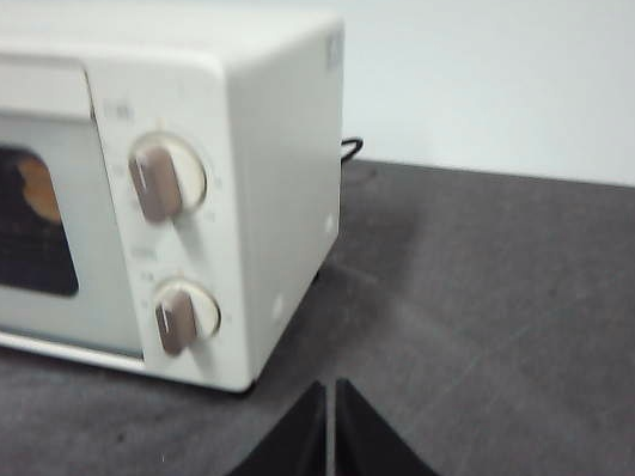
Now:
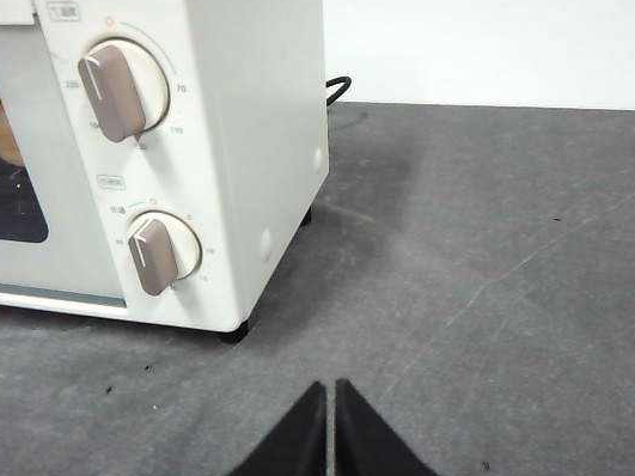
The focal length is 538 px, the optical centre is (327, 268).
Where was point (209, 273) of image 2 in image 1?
[226, 338]
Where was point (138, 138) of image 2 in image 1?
[173, 218]
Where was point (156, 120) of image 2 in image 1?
[191, 205]
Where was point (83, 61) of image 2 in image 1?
[134, 160]
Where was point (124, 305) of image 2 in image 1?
[142, 359]
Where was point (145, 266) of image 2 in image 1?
[168, 332]
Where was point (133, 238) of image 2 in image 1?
[160, 307]
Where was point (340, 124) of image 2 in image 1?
[350, 181]
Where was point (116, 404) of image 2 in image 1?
[127, 453]
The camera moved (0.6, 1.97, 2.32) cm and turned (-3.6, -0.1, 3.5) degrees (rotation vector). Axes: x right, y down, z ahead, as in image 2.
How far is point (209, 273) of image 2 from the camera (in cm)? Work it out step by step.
In image 1: (226, 338)
Lens distortion: small
Corrected for the turn = (226, 338) rotated by (3.6, 0.1, -3.5) degrees = (231, 310)
Parallax in y = 310 - 273 = 37 px
Pixels from centre = 310 - 268 = 42 px
Depth = (focal length · move down - pixels from centre · move ahead) / parallax = (538 · 1.97 - 42 · 2.32) / 37 = (1059.86 - 97.44) / 37 = 962.42 / 37 = 26.0 cm
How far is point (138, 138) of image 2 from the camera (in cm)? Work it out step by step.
In image 1: (173, 218)
Lens distortion: small
Corrected for the turn = (173, 218) rotated by (3.6, 0.1, -3.5) degrees = (169, 193)
Parallax in y = 193 - 138 = 55 px
Pixels from centre = 193 - 268 = -75 px
Depth = (focal length · move down - pixels from centre · move ahead) / parallax = (538 · 1.97 - (-75) · 2.32) / 55 = (1059.86 - (-174)) / 55 = 1233.86 / 55 = 22.4 cm
